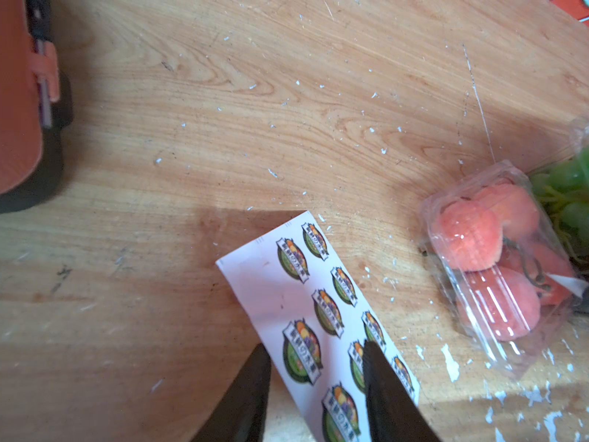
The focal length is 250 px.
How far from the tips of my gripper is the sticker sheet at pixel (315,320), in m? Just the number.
0.012
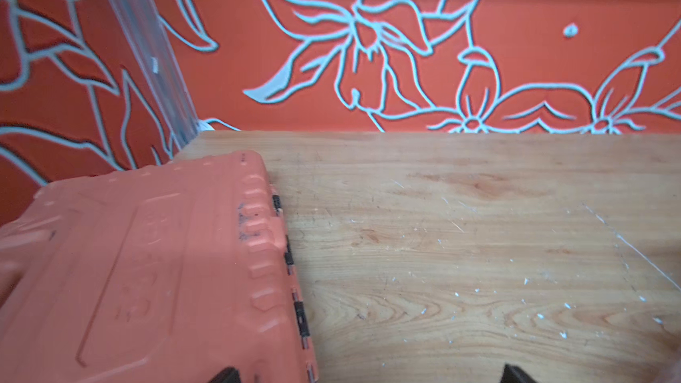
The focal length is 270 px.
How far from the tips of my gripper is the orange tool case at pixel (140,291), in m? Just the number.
0.147
